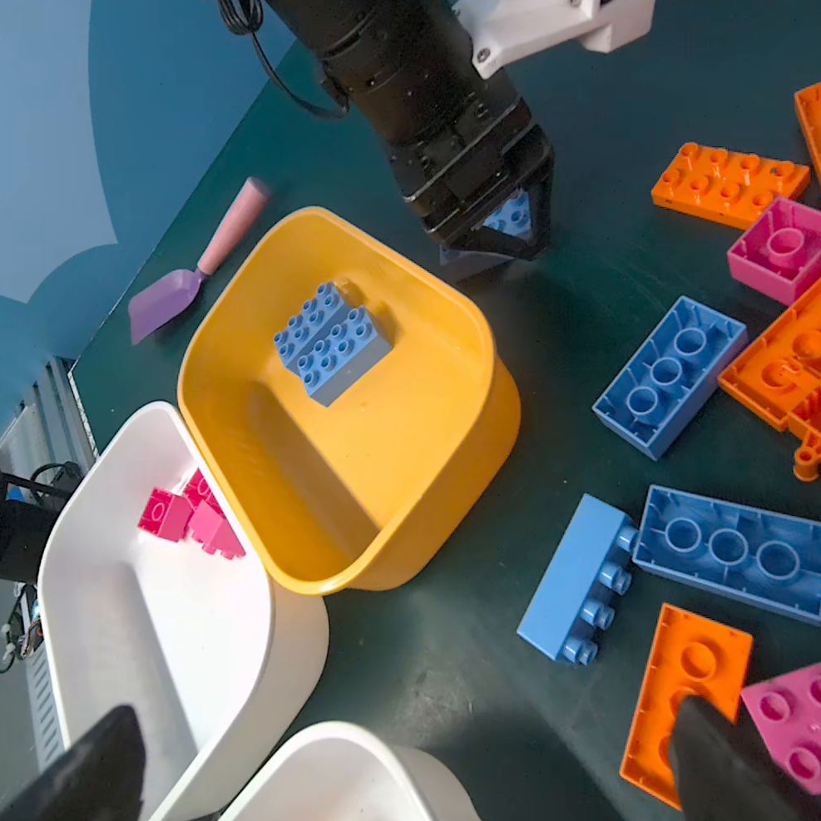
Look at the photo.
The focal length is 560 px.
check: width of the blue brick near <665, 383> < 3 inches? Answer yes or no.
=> Yes.
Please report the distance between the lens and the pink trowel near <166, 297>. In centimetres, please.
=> Depth: 58.5 centimetres.
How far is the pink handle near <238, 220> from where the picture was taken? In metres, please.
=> 0.548 metres or so.
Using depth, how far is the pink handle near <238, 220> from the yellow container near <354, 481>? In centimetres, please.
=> Somewhere around 31.4 centimetres.
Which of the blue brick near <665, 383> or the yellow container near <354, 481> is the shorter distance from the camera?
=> The blue brick is closer.
